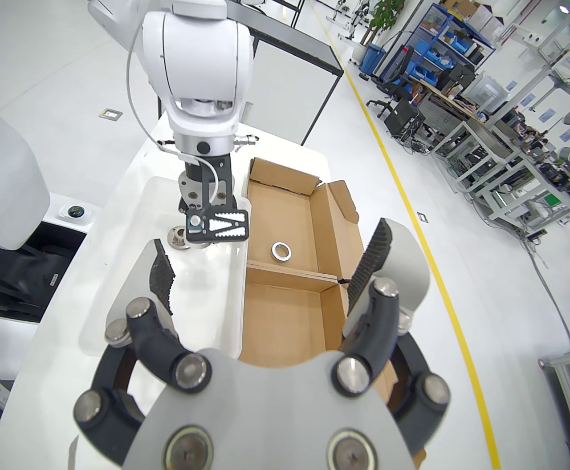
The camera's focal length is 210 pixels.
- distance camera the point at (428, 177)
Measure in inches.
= 114.7
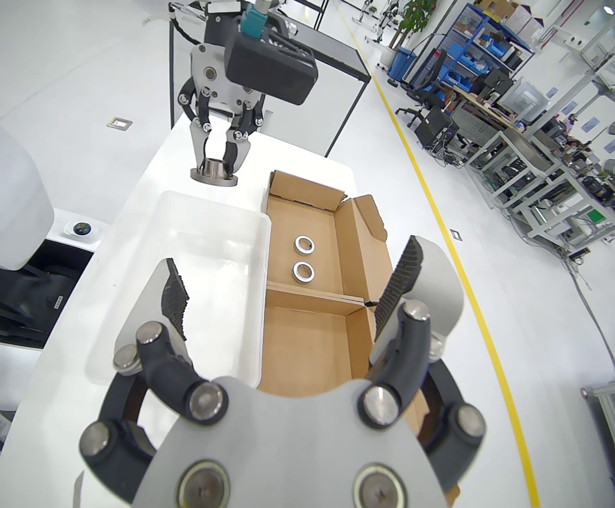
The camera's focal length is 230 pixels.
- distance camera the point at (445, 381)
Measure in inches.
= 2.9
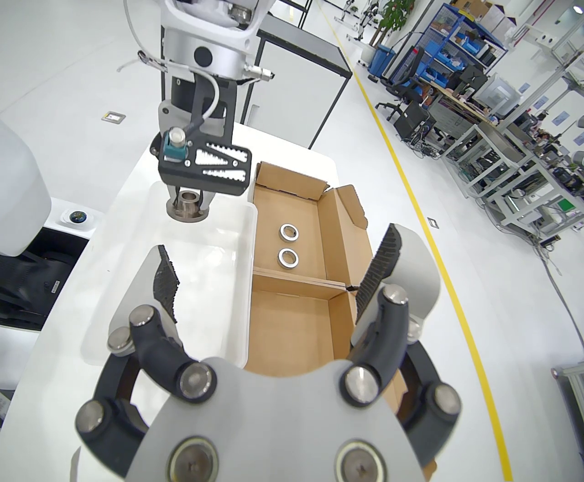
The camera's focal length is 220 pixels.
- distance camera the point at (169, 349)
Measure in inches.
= 2.7
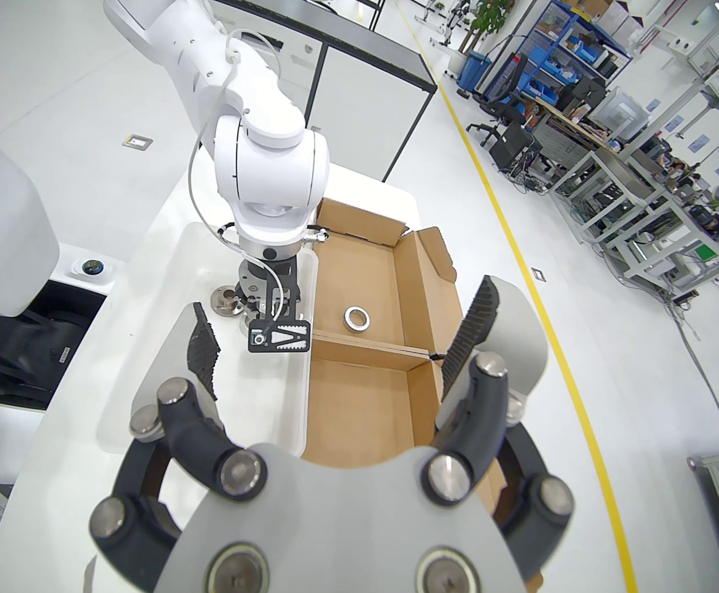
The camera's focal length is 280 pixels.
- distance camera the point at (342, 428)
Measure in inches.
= 16.3
